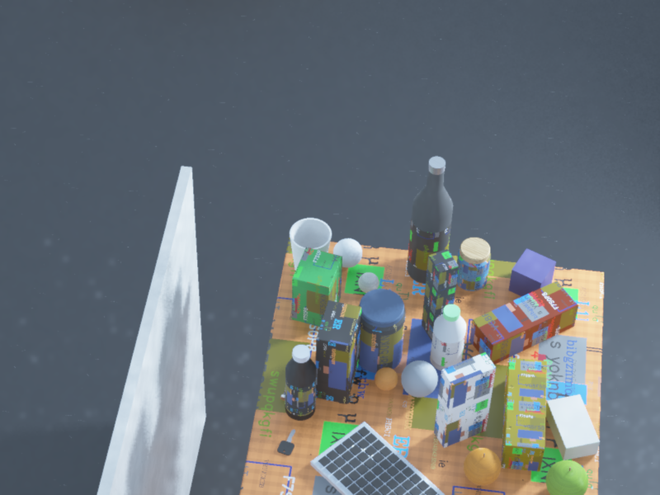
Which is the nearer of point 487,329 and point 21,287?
point 487,329

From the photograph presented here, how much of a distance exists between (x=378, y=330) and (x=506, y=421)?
27.9cm

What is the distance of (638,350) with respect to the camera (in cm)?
403.3

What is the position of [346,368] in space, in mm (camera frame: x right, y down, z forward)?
(29, 215, 3009)

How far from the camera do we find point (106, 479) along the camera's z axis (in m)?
2.787

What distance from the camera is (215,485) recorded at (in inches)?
147.99

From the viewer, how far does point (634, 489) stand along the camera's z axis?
3777 mm

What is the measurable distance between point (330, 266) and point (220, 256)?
1086 millimetres

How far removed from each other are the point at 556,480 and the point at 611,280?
1.325 m

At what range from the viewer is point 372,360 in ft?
10.185

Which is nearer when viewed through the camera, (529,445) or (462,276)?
(529,445)

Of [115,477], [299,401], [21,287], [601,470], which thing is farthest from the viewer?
[21,287]

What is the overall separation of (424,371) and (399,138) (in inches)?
59.25

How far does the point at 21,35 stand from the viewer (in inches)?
185.23

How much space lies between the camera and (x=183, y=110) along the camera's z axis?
452.7 centimetres

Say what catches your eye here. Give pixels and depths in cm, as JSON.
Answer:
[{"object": "key", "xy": [286, 445], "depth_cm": 302.6}, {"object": "box", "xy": [572, 427], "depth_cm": 302.1}]

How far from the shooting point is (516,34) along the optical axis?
15.596ft

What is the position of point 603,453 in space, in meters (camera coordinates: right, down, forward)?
(0.620, 0.466, 3.839)
